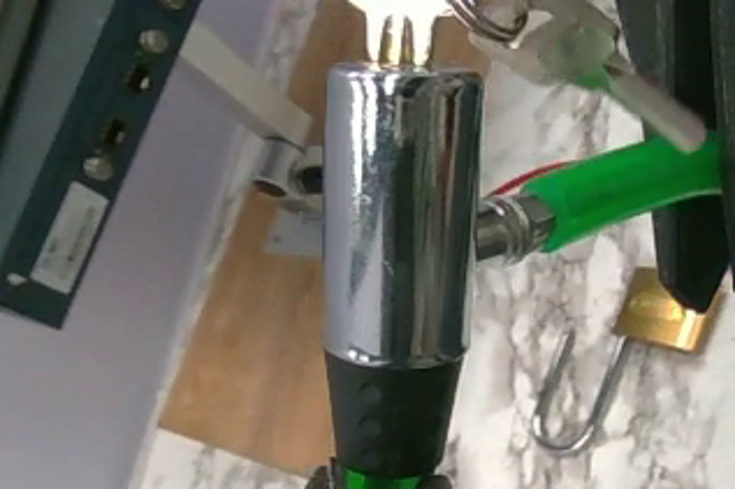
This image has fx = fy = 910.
> Of the two ends of the x-interval covering the chrome cylinder at x=399, y=123 and the brass padlock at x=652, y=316, which, left or right, is set by the chrome cylinder at x=399, y=123?
left
> If this image were rotated 180 degrees, on which side of the brass padlock would the chrome cylinder at x=399, y=123 be, right or left?
right
> Applying a synthetic depth-of-field filter focused right near the lens, which would lose less detail, the brass padlock or the chrome cylinder at x=399, y=123?
the chrome cylinder
